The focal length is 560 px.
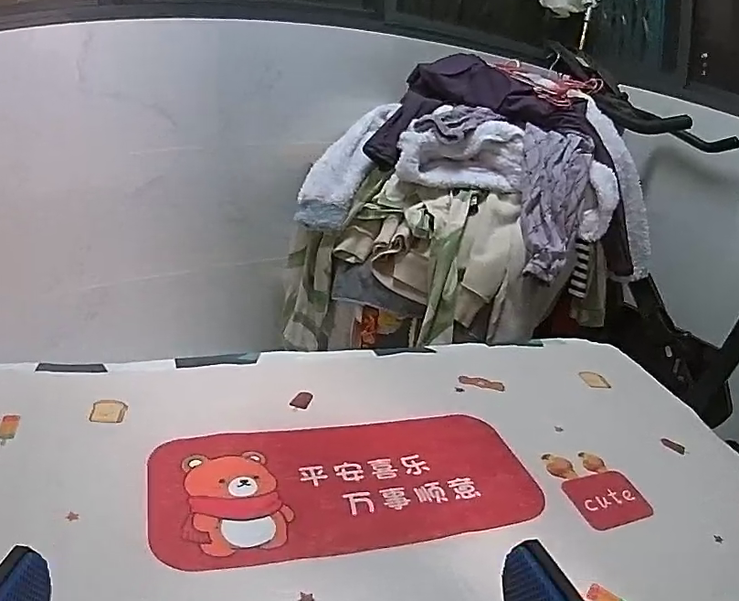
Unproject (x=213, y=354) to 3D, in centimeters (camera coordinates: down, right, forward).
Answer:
(13.6, -40.2, 140.9)

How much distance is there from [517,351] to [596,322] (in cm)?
44.5

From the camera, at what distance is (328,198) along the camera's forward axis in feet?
4.055

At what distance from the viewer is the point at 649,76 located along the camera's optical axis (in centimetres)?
162.4

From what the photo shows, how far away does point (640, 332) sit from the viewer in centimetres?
132.1

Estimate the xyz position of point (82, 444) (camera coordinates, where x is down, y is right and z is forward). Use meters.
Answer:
(0.141, -0.290, 0.504)

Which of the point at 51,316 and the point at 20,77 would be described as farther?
the point at 51,316

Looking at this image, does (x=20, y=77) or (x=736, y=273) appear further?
(x=736, y=273)

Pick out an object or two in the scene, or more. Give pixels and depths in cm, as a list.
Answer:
- table [185,437]: 54.5 cm

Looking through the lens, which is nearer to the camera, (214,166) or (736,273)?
(214,166)

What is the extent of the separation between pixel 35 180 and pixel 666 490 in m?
1.229

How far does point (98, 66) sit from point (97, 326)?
604 mm

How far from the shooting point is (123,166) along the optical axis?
1124mm

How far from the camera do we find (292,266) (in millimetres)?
1368

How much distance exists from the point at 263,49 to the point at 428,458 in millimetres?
1027

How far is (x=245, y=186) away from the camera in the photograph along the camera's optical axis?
4.284ft

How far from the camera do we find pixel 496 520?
0.488m

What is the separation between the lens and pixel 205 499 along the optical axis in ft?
1.524
